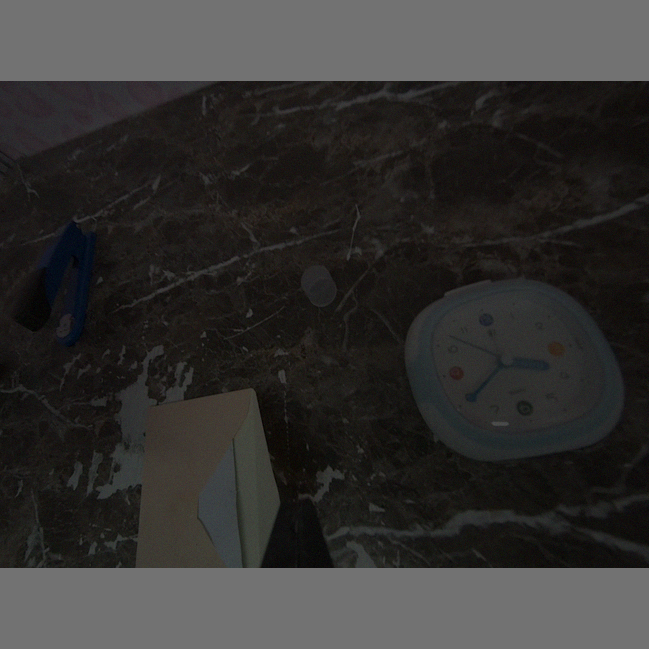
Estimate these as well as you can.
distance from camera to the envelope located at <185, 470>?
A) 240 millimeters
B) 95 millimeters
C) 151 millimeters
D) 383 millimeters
A

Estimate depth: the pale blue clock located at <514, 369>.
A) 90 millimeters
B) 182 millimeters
B

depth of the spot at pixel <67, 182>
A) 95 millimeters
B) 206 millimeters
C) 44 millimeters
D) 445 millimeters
D

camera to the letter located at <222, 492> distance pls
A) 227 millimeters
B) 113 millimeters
A

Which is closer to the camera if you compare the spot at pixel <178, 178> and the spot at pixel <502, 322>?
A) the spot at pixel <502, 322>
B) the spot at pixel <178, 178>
A

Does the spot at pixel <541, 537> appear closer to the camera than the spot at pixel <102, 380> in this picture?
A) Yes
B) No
A

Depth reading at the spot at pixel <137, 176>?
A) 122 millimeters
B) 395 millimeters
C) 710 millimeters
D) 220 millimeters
B

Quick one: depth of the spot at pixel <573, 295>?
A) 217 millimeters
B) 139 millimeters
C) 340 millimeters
A

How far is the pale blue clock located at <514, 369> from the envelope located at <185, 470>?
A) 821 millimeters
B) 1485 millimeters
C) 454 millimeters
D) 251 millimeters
D

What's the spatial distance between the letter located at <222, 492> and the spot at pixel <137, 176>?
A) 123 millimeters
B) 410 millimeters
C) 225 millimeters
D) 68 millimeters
B

